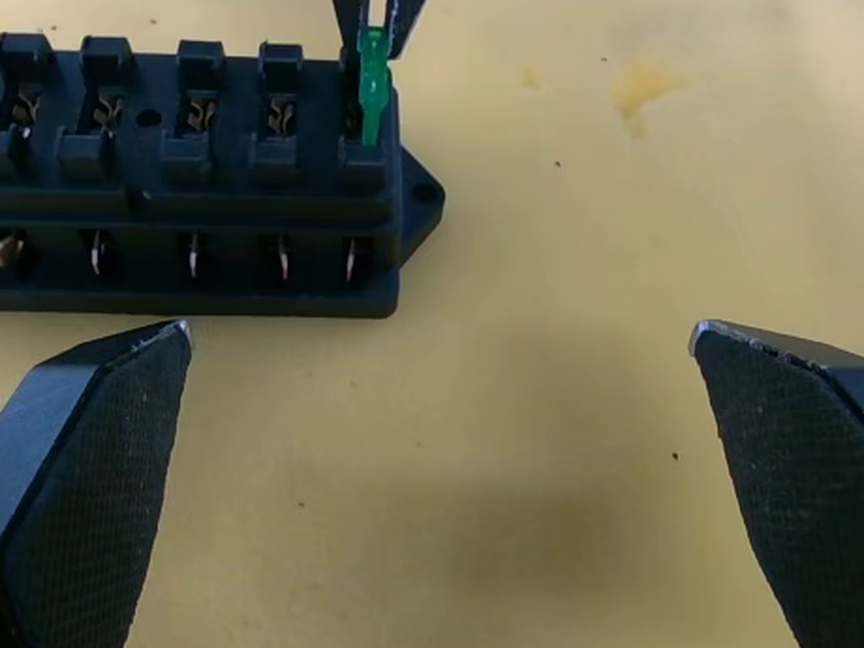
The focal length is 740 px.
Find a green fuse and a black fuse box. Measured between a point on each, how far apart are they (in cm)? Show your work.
Green fuse: pixel (374, 40), depth ≈ 12.0 cm
Black fuse box: pixel (98, 177), depth ≈ 11.9 cm
Difference across the image ≈ 5.0 cm
Depth difference = 12.0 − 11.9 = 0.1 cm
Straight-line distance = √(difference across the image² + depth difference²) = √(5.0² + 0.1²) = 5.0 cm
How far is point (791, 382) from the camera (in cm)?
7.9
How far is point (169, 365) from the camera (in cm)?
9.5
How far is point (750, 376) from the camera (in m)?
0.088
